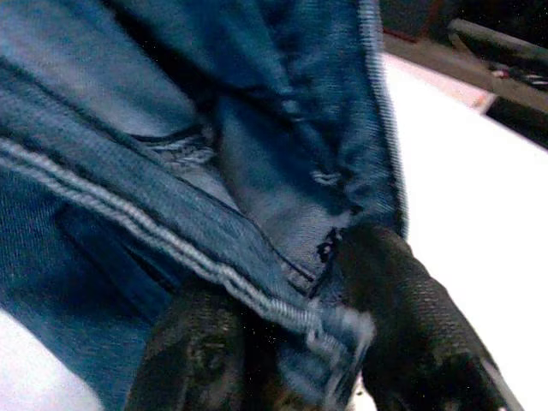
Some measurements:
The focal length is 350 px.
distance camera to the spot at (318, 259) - 10 cm
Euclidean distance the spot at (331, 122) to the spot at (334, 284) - 4 cm
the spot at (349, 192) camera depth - 10 cm
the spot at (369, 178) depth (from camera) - 9 cm
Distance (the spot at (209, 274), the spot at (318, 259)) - 4 cm
